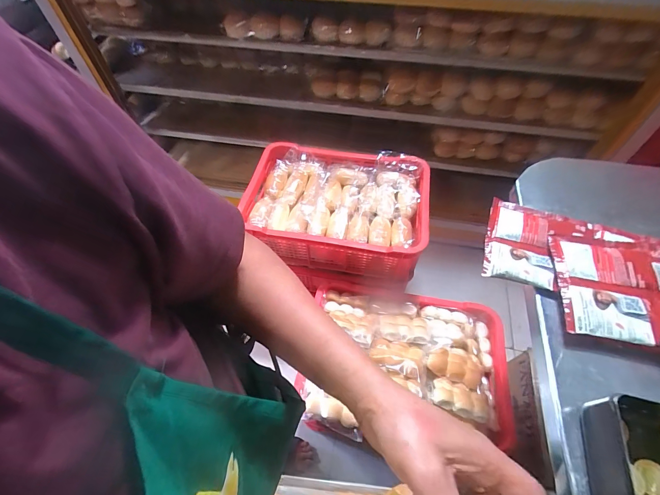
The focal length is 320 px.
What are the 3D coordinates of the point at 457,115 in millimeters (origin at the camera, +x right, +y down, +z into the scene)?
(412, -428, 1026)

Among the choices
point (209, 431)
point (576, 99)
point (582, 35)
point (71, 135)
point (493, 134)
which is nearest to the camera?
point (71, 135)

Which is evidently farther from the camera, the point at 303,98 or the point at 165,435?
the point at 303,98

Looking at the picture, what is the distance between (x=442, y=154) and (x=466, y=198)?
21.6 centimetres

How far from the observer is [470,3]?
0.715 meters

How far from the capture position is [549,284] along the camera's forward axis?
38.3cm

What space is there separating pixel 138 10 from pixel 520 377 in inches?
61.24

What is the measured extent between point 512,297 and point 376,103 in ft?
2.831

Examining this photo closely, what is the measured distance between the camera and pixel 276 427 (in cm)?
28.6

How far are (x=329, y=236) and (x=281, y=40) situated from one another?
571mm

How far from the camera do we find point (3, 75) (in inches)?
4.85

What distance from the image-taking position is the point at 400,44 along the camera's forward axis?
86.7 centimetres

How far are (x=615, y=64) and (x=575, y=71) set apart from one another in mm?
80

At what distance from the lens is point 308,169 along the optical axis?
984mm

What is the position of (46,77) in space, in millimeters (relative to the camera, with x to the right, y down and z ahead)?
(-121, -72, 135)

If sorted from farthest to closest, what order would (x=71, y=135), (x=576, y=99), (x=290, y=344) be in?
(x=576, y=99), (x=290, y=344), (x=71, y=135)

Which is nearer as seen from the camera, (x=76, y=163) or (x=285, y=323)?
(x=76, y=163)

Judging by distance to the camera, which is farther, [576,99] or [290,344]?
[576,99]

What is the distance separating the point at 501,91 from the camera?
95.1 cm

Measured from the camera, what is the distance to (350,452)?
3.262 feet

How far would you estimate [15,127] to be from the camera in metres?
0.124

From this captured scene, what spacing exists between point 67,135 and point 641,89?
3.960ft

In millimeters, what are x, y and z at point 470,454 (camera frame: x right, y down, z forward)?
(89, 131, 201)
